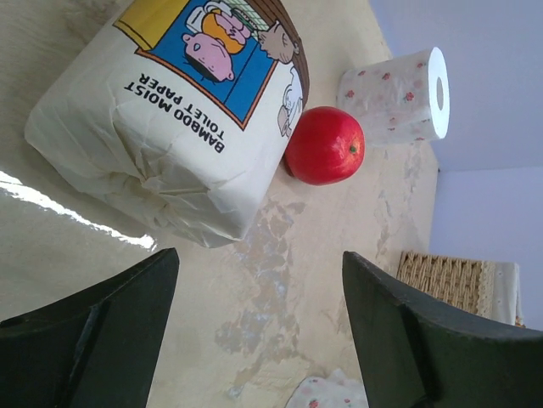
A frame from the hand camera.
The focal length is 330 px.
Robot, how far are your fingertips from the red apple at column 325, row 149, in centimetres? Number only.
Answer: 17.7
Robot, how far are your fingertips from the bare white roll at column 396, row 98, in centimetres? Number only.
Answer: 31.5
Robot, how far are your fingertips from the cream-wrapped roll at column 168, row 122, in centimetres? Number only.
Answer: 6.9
